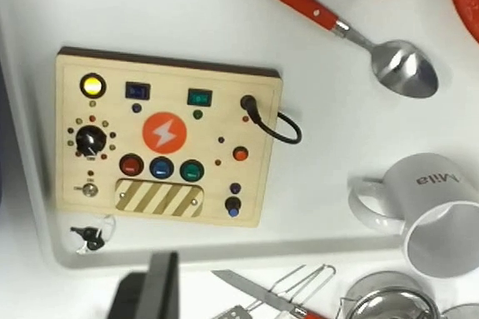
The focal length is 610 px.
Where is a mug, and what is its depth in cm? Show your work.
Pixel: (436, 187)
Edge pixels: (390, 169), (468, 272)
Span in pixels = sqrt((468 - 390)^2 + (272 - 169)^2) = 129 px
Actual span: about 11.7 cm
Distance from the camera = focal length * actual span / span in pixels = 610 * 11.7 / 129 = 55.3 cm
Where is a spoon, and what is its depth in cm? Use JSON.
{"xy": [402, 68], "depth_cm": 53.7}
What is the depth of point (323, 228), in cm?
62.9
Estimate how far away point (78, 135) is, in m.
0.542
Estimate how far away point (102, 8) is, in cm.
52.4
